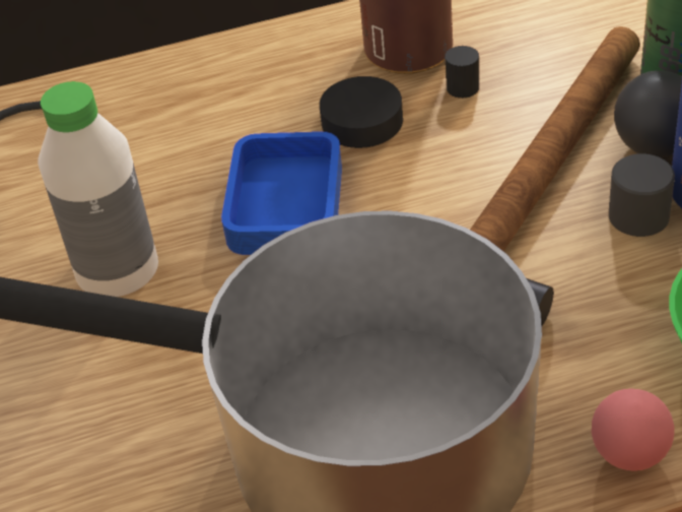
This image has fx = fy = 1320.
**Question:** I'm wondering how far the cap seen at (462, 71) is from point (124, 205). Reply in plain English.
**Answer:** 27.1cm or so.

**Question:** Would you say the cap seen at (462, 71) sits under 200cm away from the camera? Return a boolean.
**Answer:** True

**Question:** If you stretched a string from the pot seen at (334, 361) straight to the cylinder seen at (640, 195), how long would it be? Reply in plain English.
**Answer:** Best guess: 21.1cm.

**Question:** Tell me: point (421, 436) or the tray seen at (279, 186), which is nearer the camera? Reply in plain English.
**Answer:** I'd say point (421, 436).

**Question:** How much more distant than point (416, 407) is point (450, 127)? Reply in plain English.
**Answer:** Point (450, 127) sits 17.6cm further back.

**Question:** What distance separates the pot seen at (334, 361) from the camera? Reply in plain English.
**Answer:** 76.9cm, roughly.

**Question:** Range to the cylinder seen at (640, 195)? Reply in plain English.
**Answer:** Close to 79.8cm.

